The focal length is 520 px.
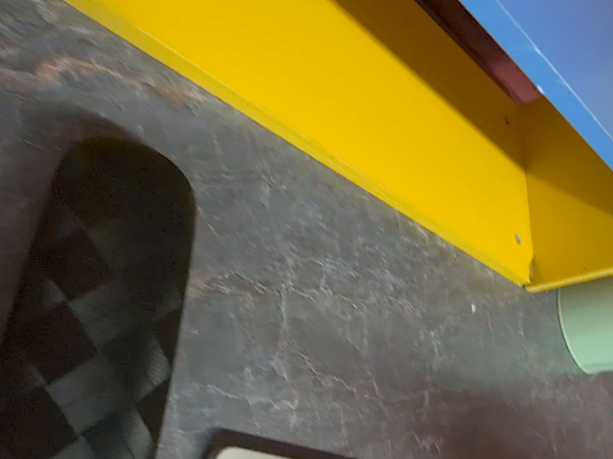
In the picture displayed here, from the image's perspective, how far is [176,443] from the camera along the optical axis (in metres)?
0.23

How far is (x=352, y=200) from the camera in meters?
0.37

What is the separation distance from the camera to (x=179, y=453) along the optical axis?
0.23m

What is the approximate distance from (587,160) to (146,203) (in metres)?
0.45

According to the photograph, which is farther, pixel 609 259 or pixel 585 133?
pixel 609 259

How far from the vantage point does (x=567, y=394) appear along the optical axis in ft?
1.70

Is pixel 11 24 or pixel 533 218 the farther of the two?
pixel 533 218

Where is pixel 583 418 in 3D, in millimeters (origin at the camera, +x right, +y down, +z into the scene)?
(282, 182, 530)

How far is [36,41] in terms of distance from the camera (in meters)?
0.24

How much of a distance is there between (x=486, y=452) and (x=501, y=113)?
32.1 centimetres

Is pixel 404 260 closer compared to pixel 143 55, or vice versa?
pixel 143 55

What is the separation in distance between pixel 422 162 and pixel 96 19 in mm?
258

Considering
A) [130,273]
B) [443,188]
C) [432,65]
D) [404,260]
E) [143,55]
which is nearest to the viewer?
[130,273]

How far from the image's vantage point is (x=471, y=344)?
16.72 inches

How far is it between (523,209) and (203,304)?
1.263 feet

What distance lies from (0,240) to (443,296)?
0.32m

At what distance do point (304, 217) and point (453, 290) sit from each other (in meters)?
0.16

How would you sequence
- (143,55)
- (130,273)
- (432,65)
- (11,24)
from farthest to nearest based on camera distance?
(432,65), (143,55), (11,24), (130,273)

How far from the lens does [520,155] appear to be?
55.8cm

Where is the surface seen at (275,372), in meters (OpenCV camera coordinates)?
(-0.017, 0.074, 0.284)

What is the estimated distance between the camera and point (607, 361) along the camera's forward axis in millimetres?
540

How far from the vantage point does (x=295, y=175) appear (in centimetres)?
33.8

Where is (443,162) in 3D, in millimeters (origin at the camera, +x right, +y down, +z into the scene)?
(115, -51, 450)
